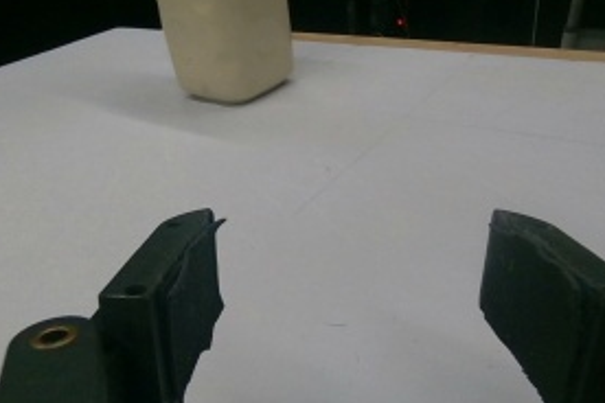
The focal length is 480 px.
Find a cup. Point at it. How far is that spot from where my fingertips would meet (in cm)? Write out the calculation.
Where the fingertips would meet: pixel (350, 259), depth ≈ 11.2 cm
Cup: pixel (224, 36), depth ≈ 33.8 cm
Ahead = object depth - fingertip depth = 33.8 - 11.2 = 22.6 cm
Right of the fingertips ≈ -7.1 cm
Down from the fingertips ≈ -14.6 cm
Distance = sqrt(ahead^2 + right^2 + down^2) = sqrt(22.6^2 + (-7.1)^2 + (-14.6)^2) = 27.8 cm
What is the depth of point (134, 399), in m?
0.075
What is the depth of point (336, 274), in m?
0.203
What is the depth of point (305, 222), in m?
0.236
